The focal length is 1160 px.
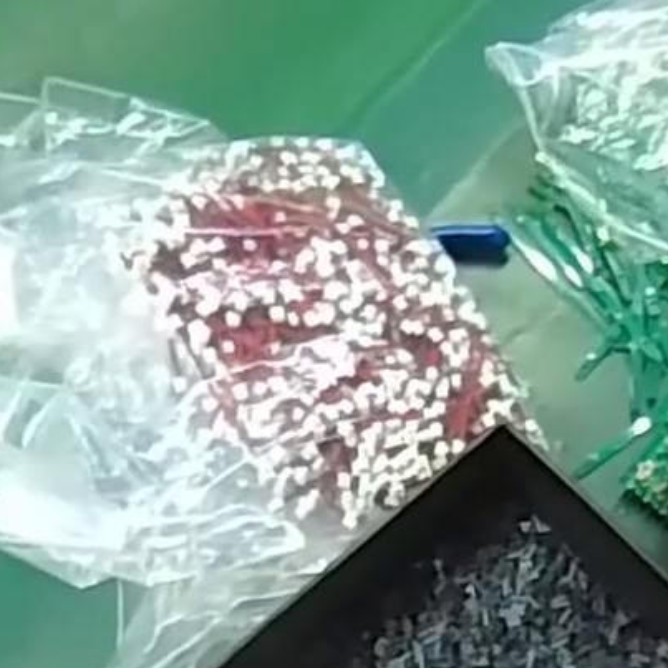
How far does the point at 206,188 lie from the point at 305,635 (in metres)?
0.15

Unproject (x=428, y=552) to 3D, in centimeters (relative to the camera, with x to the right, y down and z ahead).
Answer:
(3.1, 7.2, 37.8)

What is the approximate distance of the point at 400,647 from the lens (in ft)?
1.21

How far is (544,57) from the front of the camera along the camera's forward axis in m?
0.48

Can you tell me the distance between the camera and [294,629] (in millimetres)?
372

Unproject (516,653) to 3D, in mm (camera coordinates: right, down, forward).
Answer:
(58, 103, 363)

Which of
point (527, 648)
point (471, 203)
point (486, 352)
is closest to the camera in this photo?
point (527, 648)

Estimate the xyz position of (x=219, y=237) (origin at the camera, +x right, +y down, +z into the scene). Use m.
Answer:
(-0.036, -0.030, 0.388)

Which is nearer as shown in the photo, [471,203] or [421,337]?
[421,337]

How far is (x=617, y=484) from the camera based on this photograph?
41.6cm

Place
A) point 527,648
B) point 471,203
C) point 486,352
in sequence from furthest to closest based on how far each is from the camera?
point 471,203, point 486,352, point 527,648

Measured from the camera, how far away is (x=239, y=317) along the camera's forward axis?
1.235ft

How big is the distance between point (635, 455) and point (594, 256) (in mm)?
87

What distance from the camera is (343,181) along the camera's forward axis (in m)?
0.43

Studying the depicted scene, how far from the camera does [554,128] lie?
1.539ft

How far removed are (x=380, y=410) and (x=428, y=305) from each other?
0.05 m

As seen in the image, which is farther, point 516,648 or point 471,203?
point 471,203

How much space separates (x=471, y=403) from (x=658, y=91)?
0.17 m

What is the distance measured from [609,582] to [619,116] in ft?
0.65

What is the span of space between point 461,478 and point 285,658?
0.269 ft

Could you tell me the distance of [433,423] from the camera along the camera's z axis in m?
0.38

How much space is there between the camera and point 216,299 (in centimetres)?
37.5

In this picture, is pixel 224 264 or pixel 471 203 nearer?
pixel 224 264
